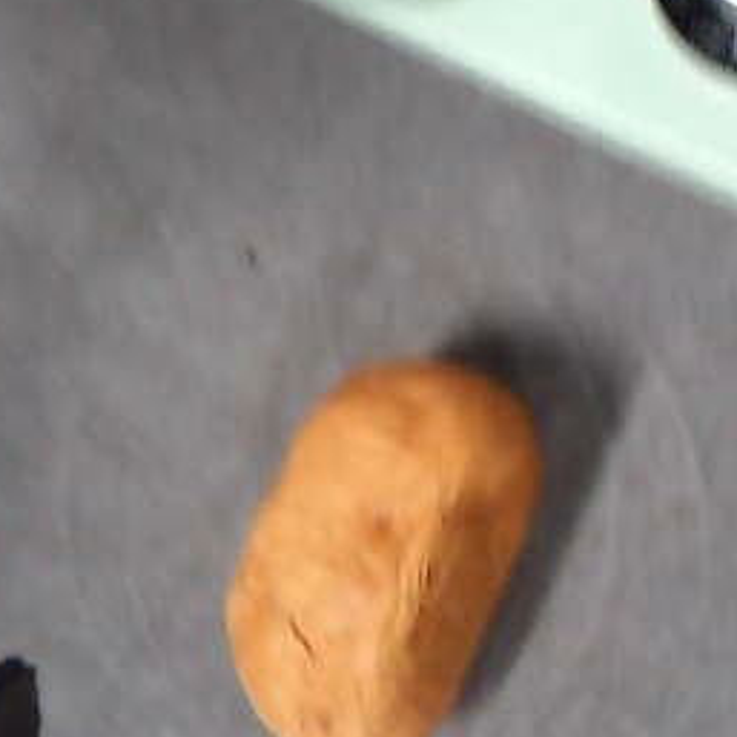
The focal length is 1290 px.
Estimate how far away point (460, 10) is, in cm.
24.8
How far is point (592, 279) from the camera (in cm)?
29.6
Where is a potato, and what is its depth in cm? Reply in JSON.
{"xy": [382, 560], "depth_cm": 25.8}
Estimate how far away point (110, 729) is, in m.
0.336
